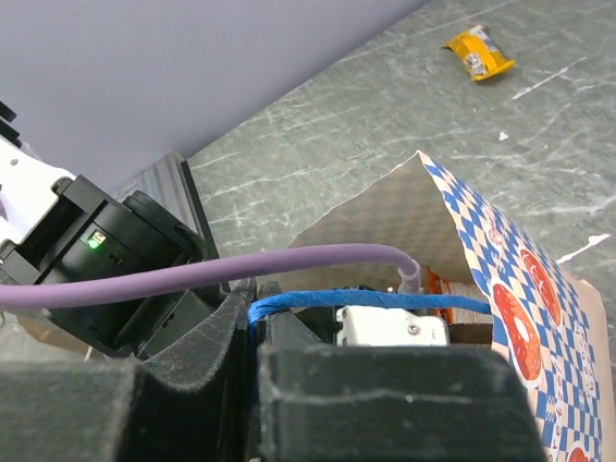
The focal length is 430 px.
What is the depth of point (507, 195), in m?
0.527
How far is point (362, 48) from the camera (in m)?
0.763
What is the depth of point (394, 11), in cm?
77.9
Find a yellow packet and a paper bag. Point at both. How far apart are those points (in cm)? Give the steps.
Yellow packet: pixel (482, 58), depth ~ 60.6 cm
Paper bag: pixel (419, 210), depth ~ 28.0 cm
Difference across the image ~ 31.0 cm
Depth difference = 60.6 - 28.0 = 32.6 cm
Total distance = sqrt(difference across the image**2 + depth difference**2) = sqrt(31.0**2 + 32.6**2) = 45.0 cm
